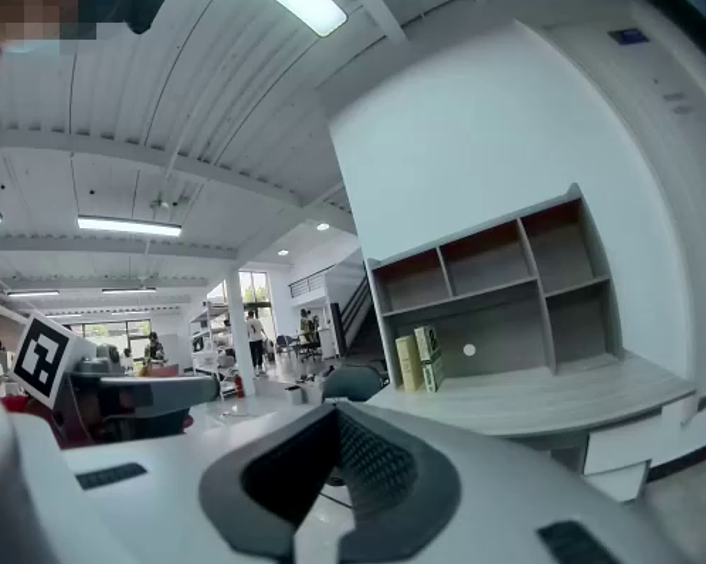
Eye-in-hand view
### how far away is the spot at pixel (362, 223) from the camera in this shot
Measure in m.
1.139 meters

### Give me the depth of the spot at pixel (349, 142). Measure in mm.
1208 millimeters

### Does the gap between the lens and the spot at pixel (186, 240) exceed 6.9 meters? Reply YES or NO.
NO

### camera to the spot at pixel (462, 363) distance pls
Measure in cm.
82.8 centimeters

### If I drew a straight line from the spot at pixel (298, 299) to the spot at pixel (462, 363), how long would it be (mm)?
4536 millimeters

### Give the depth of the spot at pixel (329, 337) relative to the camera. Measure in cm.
479.6 centimeters

